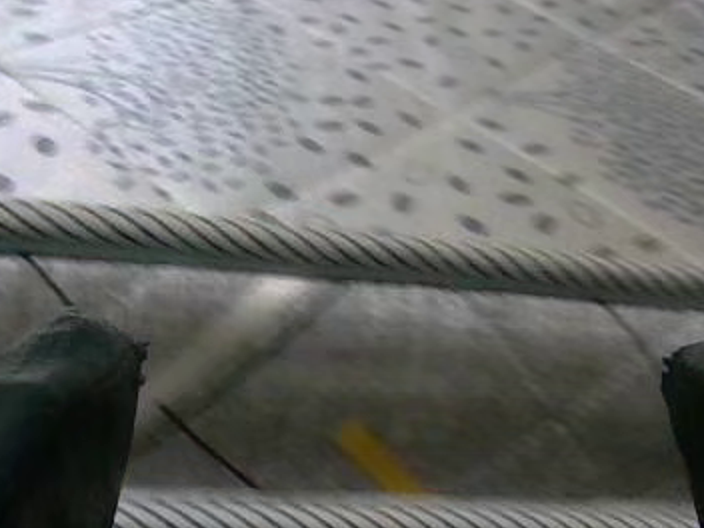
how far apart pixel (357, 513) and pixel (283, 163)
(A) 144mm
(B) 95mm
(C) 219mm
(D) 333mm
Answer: (B) 95mm
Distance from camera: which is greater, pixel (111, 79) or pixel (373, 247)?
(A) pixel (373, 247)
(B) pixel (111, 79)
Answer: (B) pixel (111, 79)
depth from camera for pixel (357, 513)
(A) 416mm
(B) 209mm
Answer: (B) 209mm
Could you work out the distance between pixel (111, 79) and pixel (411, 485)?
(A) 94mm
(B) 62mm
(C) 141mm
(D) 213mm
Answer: (C) 141mm
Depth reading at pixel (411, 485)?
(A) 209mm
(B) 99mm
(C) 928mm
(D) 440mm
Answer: (A) 209mm
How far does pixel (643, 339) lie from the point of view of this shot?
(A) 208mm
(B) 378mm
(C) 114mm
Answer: (A) 208mm
